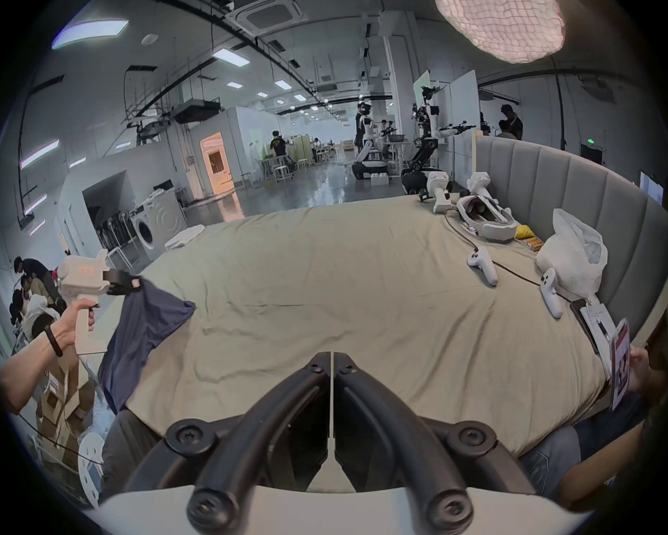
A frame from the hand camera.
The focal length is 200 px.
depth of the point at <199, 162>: 570.5 cm
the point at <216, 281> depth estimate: 60.1 cm
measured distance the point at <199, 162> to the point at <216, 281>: 790.1 cm
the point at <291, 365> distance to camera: 33.2 cm
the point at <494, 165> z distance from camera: 68.3 cm
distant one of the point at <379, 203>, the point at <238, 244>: the point at <379, 203>
